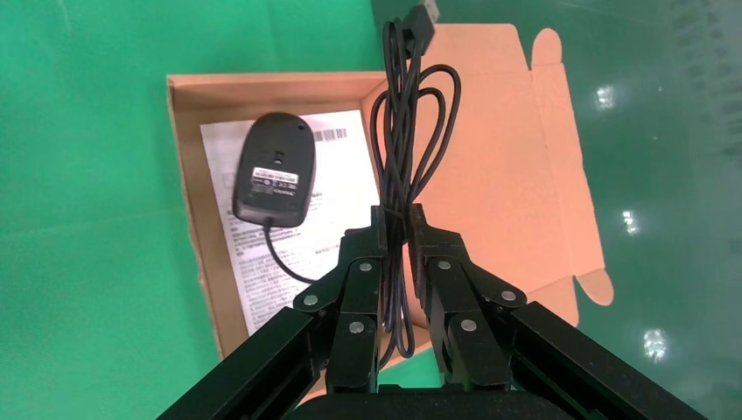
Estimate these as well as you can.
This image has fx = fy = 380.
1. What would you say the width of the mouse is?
about 6.0 cm
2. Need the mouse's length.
about 9.6 cm
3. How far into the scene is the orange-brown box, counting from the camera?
about 28.9 cm
